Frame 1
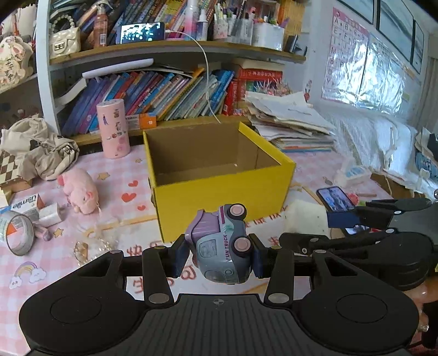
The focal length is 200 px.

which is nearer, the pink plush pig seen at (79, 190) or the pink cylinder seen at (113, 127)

The pink plush pig

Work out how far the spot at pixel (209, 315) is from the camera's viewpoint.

5.3 centimetres

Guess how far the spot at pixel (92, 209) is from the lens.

34.9 centimetres

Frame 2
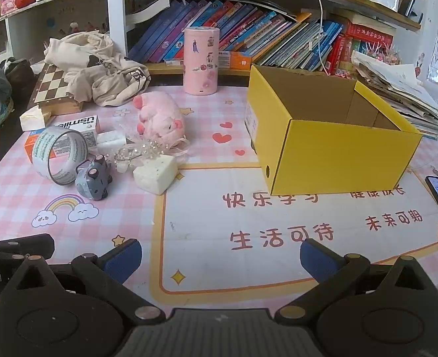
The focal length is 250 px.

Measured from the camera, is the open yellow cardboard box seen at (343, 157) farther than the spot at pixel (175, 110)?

No

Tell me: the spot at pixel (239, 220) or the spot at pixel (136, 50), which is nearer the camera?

The spot at pixel (239, 220)

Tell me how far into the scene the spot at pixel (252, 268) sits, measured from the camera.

25.1 centimetres

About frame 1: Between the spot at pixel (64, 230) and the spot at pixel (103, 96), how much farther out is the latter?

23.6 centimetres

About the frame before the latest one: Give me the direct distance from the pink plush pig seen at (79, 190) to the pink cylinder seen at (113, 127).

23.0 centimetres

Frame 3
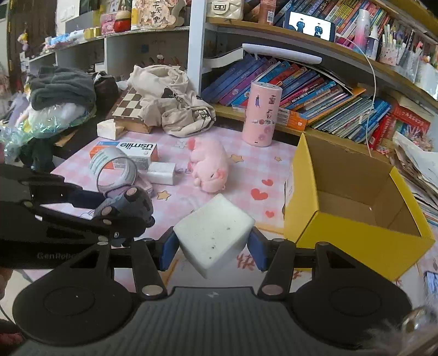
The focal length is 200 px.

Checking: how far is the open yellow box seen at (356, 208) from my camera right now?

37.2 centimetres

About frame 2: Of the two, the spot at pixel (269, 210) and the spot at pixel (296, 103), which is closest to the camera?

The spot at pixel (269, 210)

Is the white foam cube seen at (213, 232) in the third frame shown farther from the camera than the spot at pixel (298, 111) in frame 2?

No

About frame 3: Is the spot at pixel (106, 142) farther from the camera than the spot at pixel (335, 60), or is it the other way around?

The spot at pixel (335, 60)

